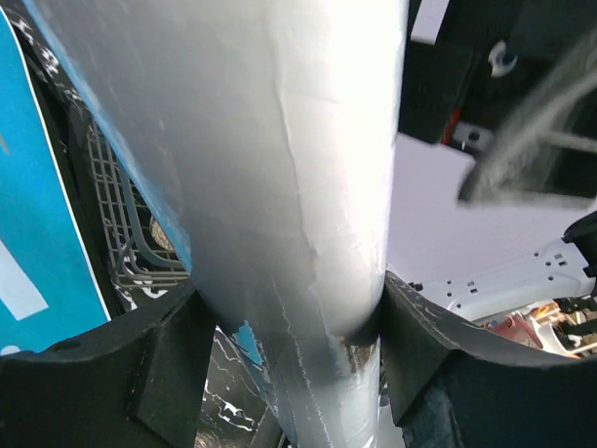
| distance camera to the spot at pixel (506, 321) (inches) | 33.1 |
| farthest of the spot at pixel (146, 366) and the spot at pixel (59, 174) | spot at pixel (59, 174) |
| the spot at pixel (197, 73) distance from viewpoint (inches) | 2.1 |
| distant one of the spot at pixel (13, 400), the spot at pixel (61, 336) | spot at pixel (61, 336) |
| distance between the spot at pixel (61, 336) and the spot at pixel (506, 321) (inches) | 33.8 |
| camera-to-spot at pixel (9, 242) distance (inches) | 12.8 |
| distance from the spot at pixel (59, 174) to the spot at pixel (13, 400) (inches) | 16.2 |
